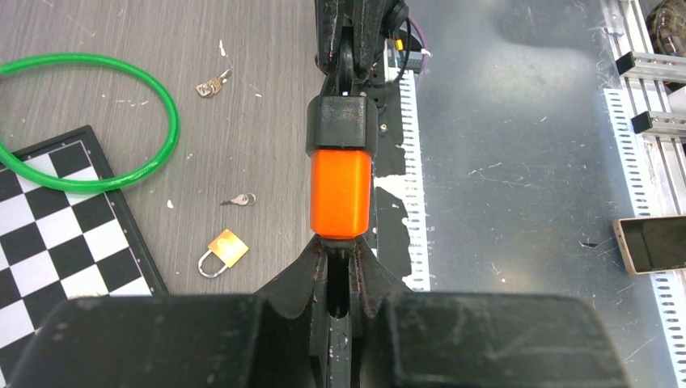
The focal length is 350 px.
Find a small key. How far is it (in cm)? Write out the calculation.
Pixel: (208, 89)
Edge pixels: (199, 93), (227, 78)
Span in the image = sqrt((227 - 199)^2 + (93 - 78)^2) = 32 px
Physical span ≈ 4.4 cm
Distance from the camera = focal length * physical span / span in the image = 350 * 4.4 / 32 = 48.1 cm
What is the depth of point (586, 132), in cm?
55.3
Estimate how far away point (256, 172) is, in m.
0.45
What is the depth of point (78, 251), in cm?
37.2
